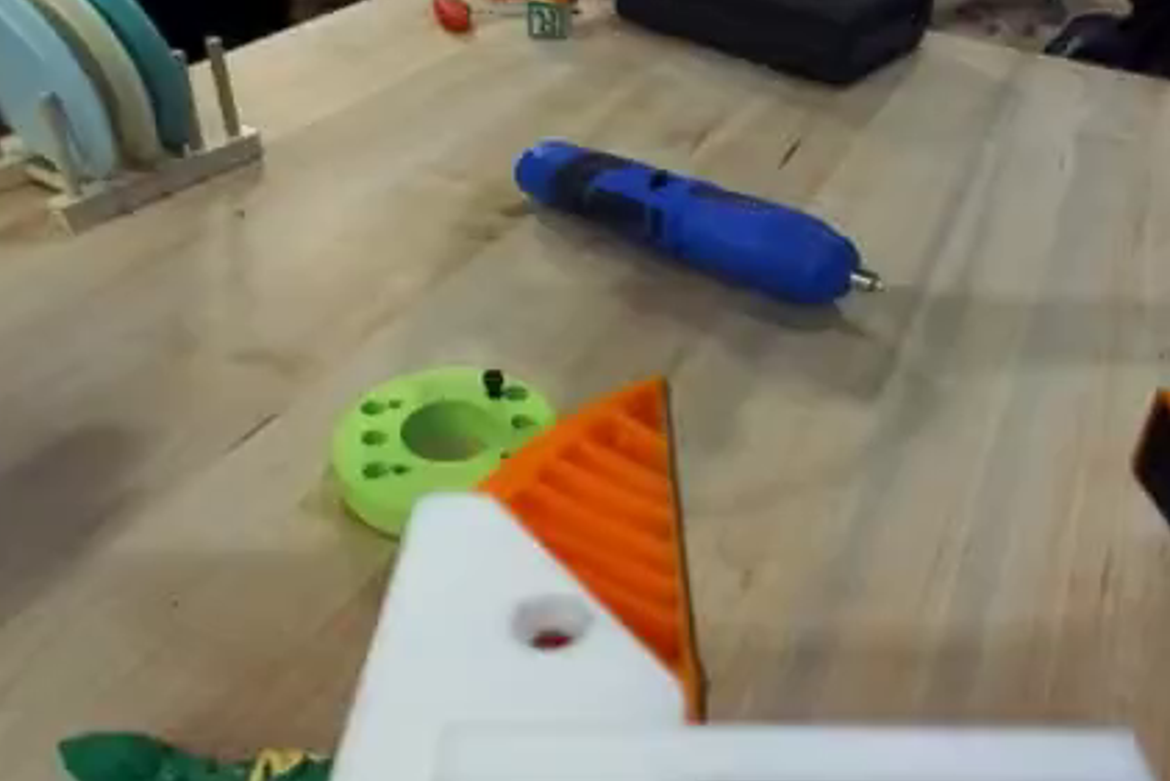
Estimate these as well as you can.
Input: How wide does the blue screwdriver measure in inches?
Output: 1.7 in
Input: The blue screwdriver — how long is it in inches?
Output: 8.6 in
Input: Looking at this photo, what's the depth of the blue screwdriver in inches?
Output: 20.3 in
